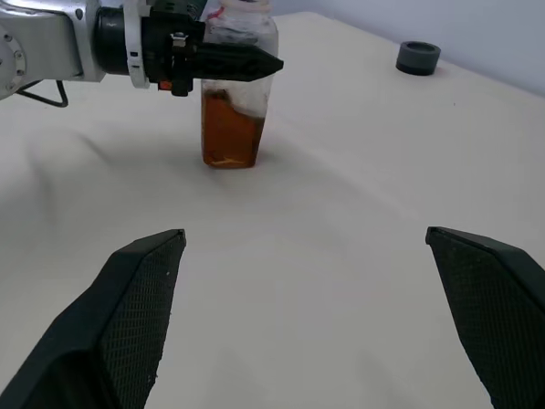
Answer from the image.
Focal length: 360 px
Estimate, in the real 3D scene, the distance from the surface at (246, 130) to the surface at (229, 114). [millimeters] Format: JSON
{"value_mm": 23}
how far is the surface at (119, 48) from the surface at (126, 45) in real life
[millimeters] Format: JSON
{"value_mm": 10}
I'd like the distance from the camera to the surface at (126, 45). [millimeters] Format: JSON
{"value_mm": 275}
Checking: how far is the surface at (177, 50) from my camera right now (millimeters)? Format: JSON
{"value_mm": 281}
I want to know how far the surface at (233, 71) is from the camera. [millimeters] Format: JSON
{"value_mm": 294}
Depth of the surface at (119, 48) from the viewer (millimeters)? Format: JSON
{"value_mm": 281}
